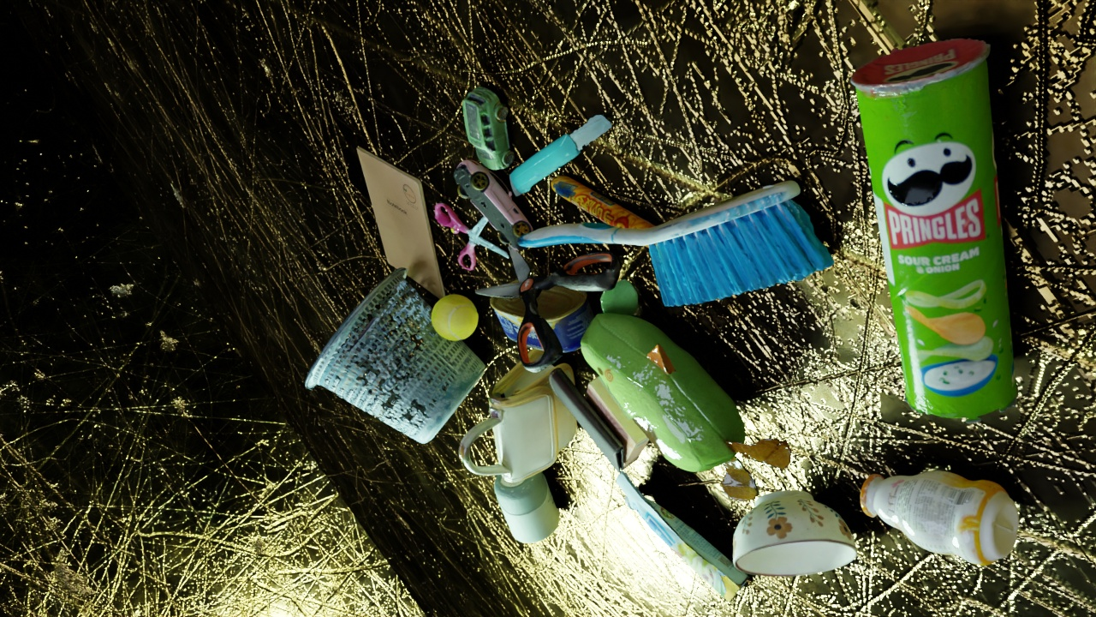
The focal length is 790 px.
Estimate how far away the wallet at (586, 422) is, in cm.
91.5
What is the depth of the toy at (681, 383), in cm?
77.8
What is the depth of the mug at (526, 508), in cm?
125.5
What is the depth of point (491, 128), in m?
0.813
